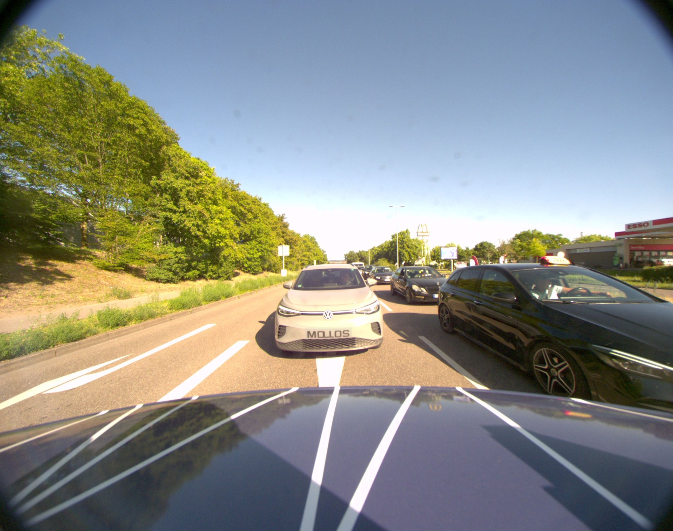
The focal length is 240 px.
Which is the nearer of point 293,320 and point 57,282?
point 293,320

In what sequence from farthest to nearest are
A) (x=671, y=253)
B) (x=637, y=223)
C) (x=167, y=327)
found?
(x=671, y=253) > (x=637, y=223) > (x=167, y=327)

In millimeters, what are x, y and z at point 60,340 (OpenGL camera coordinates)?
(-5576, -1456, -4747)

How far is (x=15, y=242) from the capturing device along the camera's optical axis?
10.9 metres

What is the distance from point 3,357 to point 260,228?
81.7 feet

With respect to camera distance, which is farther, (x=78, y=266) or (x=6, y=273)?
(x=78, y=266)

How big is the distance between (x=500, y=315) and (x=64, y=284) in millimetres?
15595

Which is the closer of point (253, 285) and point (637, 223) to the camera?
point (253, 285)

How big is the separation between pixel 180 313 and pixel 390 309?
7.52 meters

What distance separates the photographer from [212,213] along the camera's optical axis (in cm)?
1600

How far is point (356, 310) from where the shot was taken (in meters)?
3.86

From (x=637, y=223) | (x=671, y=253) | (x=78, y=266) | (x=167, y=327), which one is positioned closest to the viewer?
(x=167, y=327)

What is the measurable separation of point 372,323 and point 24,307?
11738 millimetres

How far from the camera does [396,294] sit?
11397mm

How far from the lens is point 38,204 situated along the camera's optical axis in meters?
10.6

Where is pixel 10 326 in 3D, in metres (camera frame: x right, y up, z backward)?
(-8.86, -1.58, -6.40)

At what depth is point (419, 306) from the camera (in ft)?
28.2

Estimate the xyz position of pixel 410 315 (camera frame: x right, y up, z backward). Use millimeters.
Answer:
(2387, -1554, -7774)

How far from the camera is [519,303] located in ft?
12.8

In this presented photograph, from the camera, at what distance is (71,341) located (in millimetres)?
4855

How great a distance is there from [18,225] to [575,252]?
209ft

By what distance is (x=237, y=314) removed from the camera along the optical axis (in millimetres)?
8870

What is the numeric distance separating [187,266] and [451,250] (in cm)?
5152
